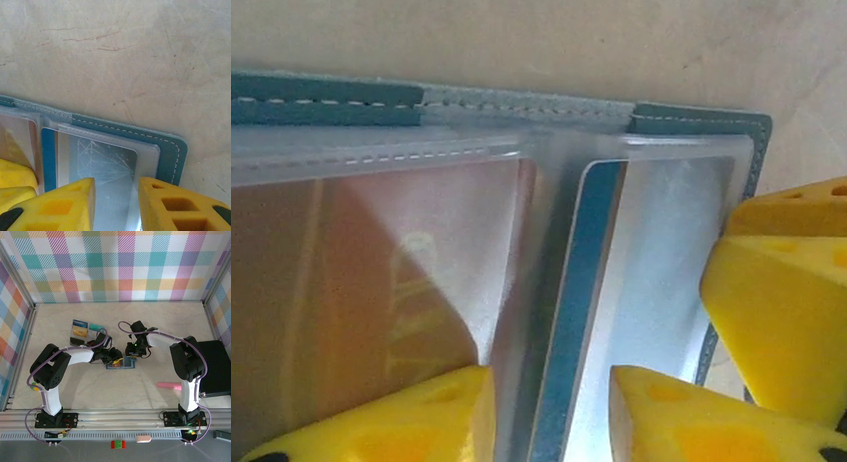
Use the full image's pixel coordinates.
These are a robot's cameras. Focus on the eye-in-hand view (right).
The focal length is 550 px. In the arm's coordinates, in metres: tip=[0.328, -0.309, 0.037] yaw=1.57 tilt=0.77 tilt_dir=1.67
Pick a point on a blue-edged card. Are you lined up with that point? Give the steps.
Blue-edged card: at (574, 313)
Where the gripper would land if lowered vertically: (515, 368)
Offset right in the image ≈ 0.015 m
Offset up in the image ≈ 0.005 m
Image right, in the arm's axes = (cos(yaw), sin(yaw)) = (cos(1.57), sin(1.57)) = (0.001, 1.000)
Image up, in the arm's axes = (-sin(yaw), cos(yaw)) = (-1.000, 0.001)
Move = offset right * image right + offset up * image up = 0.015 * (0.001, 1.000) + 0.005 * (-1.000, 0.001) = (-0.005, 0.015) m
Target = tip + move = (0.328, -0.309) + (-0.005, 0.015) = (0.323, -0.294) m
Length of the move = sqrt((-0.005)^2 + 0.015^2) = 0.016 m
Lined up (within 0.02 m)? 0.016 < 0.02, so yes
